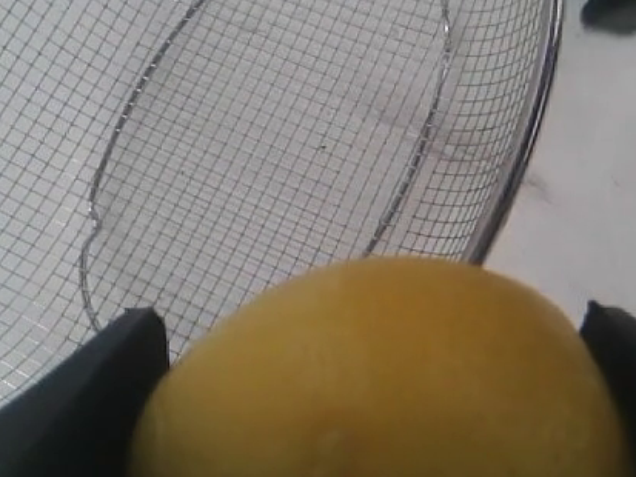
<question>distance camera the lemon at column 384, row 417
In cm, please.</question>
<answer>8.2 cm</answer>
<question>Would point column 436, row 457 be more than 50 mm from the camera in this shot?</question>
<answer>Yes</answer>
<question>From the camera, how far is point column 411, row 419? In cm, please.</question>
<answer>8.1 cm</answer>
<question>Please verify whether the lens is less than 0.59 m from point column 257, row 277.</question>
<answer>Yes</answer>
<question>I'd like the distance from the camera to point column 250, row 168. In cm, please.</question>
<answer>31.6 cm</answer>
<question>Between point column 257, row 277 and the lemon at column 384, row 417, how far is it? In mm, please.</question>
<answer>226 mm</answer>
